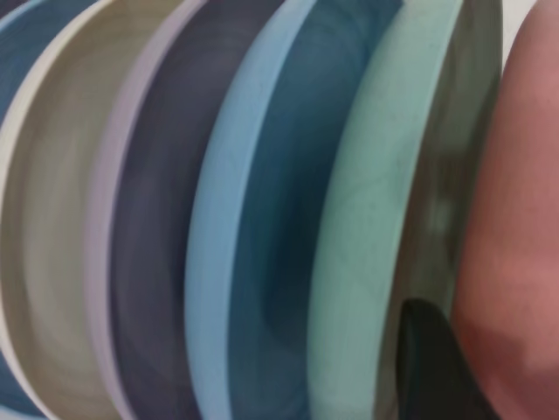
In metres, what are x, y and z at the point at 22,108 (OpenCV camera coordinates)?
(-0.089, -0.037, 0.182)

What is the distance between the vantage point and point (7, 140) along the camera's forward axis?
0.579 ft

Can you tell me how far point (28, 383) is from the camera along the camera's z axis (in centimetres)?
18.2

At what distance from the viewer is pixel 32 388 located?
0.603 ft

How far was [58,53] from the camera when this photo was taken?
0.639 feet

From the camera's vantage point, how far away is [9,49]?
0.210 meters

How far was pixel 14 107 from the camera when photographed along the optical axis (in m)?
0.183

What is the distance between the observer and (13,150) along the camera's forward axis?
6.94 inches

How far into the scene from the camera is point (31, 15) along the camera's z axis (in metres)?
0.214

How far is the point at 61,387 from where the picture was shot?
0.198m

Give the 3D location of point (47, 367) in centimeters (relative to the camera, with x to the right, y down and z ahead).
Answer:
(-8.5, 5.4, 19.4)

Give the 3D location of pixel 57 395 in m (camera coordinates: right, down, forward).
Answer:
(-0.082, 0.064, 0.194)
